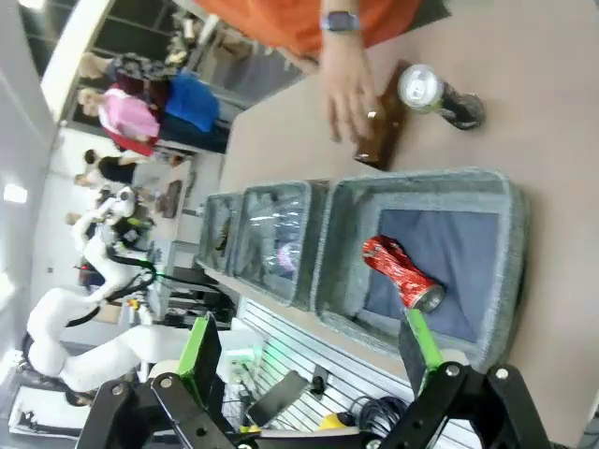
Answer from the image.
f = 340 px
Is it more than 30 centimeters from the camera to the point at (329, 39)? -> Yes
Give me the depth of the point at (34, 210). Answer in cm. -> 412.0
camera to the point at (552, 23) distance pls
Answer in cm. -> 30.8
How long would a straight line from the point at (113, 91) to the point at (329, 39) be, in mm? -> 2604
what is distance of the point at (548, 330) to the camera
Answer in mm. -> 295
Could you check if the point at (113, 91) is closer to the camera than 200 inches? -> Yes
